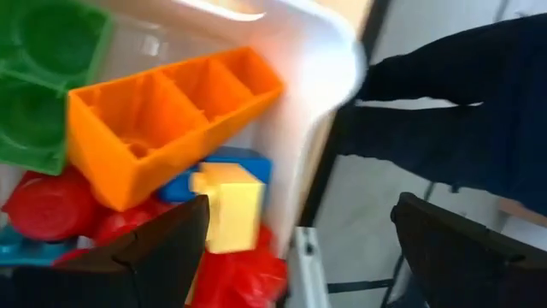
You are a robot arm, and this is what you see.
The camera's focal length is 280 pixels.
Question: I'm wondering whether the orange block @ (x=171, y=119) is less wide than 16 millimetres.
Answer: No.

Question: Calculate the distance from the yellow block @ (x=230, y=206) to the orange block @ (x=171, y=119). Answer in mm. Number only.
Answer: 42

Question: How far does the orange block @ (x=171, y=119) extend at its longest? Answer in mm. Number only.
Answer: 87

